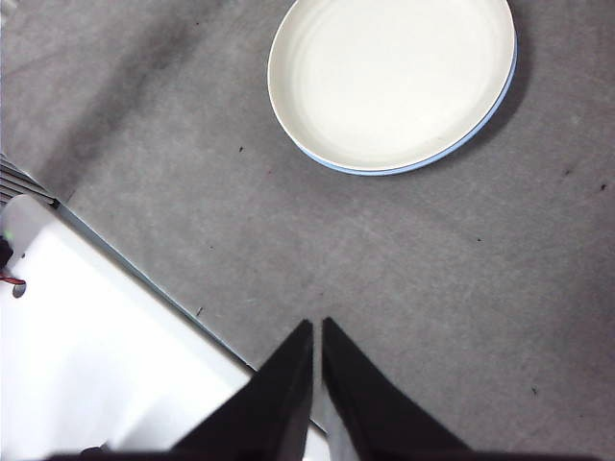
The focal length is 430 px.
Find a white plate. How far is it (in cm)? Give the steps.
Pixel: (382, 85)
Endpoints: (268, 87), (507, 87)
Size in the image = 507 - 268 = 239 px
True size: about 19.5 cm
Distance from the camera = focal length * true size / size in the image = 430 * 19.5 / 239 = 35.1 cm
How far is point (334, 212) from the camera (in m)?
0.368
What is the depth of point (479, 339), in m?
0.302
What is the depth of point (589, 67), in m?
0.329
